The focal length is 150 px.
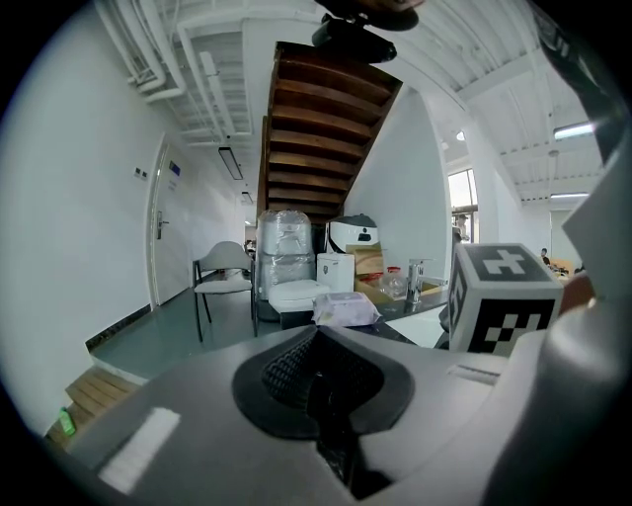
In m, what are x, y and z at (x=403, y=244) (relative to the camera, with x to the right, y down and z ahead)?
(0.876, -0.078, 1.387)

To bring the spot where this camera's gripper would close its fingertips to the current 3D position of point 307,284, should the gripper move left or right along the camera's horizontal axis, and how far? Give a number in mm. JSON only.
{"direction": "left", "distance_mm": 87}

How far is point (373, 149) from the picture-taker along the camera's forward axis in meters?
1.699

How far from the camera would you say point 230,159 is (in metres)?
2.230

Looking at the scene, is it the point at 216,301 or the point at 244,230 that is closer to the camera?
the point at 216,301

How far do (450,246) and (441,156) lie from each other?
2.580ft

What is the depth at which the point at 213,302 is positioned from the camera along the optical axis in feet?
5.618

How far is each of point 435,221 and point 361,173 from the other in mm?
1365

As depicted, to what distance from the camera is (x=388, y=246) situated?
5.207 feet

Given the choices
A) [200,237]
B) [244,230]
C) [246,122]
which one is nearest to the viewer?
[246,122]

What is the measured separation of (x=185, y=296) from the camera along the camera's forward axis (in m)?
1.708

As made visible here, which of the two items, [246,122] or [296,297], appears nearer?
[296,297]

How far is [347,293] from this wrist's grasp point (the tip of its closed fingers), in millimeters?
329

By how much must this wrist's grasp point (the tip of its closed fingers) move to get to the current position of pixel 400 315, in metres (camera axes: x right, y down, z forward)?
(0.272, 0.161, 0.330)

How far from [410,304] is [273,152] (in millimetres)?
2083

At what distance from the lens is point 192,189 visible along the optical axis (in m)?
1.960

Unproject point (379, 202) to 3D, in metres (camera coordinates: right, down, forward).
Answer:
(0.767, -0.618, 1.696)

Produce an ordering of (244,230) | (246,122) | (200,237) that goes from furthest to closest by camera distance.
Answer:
(244,230), (200,237), (246,122)

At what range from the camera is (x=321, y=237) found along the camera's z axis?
2.004 metres

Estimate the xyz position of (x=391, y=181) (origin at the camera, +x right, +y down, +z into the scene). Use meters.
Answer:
(0.841, -0.805, 1.489)

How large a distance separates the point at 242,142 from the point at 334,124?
1.804 meters

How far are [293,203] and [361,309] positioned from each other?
237.7cm

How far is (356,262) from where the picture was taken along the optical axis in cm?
126.2

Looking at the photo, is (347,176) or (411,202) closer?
(411,202)

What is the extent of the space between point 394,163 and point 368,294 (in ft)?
4.707

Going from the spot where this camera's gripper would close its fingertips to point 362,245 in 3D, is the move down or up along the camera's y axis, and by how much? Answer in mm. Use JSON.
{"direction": "up", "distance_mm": 120}

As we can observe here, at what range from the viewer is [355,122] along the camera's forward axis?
56.40 inches
